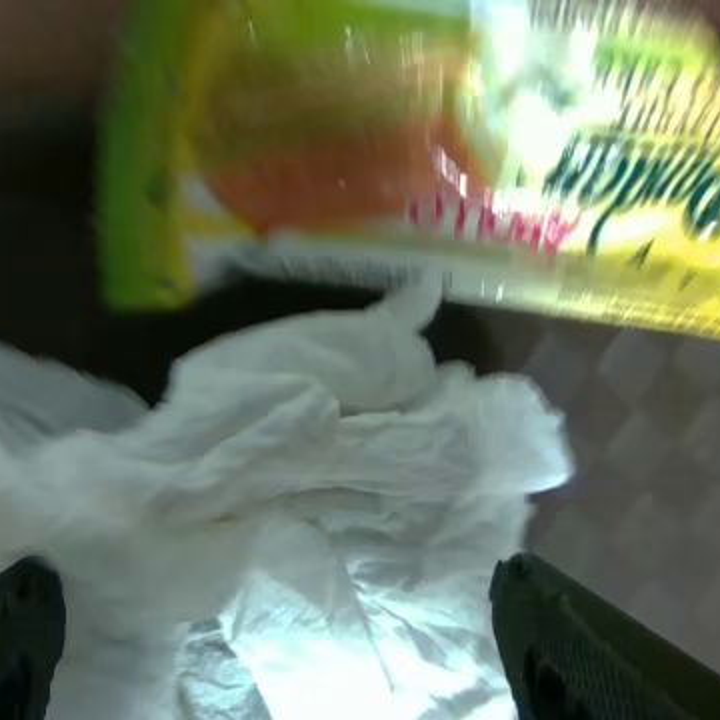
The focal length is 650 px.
**After the wrist spins the camera half a turn around its viewing axis, where would the green-yellow snack wrapper be relative to the white tissue: right or left?**
left

**After rotating the photo 90 degrees clockwise, is the white tissue higher or lower than the green-yellow snack wrapper?**
higher

